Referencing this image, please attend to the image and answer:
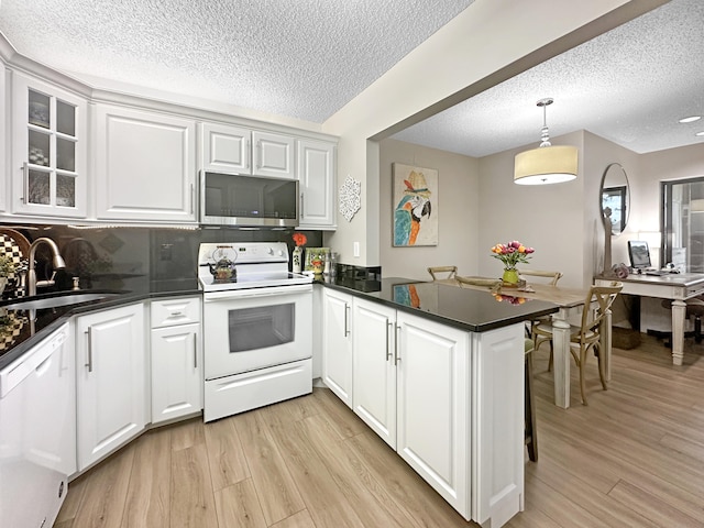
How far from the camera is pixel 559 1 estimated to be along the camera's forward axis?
127cm

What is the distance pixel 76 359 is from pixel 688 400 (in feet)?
13.4

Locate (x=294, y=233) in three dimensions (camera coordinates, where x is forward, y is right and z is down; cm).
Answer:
(290, -54, -28)

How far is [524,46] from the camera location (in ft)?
4.59

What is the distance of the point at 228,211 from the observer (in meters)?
2.32

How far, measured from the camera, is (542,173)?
8.60 ft

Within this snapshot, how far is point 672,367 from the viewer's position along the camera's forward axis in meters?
3.01

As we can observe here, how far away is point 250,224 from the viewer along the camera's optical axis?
2.38 meters

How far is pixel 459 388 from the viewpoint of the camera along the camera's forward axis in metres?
1.28

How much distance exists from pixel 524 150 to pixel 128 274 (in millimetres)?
4602

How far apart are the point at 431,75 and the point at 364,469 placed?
2317 mm

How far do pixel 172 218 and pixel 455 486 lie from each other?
2.33 metres

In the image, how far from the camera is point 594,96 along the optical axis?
269 centimetres

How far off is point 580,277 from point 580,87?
2.08 meters

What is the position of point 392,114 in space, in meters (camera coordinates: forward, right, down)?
(2.22, 0.29, -1.06)

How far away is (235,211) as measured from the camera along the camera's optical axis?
92.3 inches

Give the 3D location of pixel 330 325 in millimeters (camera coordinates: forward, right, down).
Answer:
(2459, -170, 483)

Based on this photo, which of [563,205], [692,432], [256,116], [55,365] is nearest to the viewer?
[55,365]

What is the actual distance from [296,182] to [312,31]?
41.1 inches

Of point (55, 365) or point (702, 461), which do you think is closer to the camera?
point (55, 365)

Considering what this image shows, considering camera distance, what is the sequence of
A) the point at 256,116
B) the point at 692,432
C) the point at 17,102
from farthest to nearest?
the point at 256,116
the point at 692,432
the point at 17,102

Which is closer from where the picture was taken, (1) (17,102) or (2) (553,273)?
(1) (17,102)

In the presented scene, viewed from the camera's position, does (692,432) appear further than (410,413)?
Yes
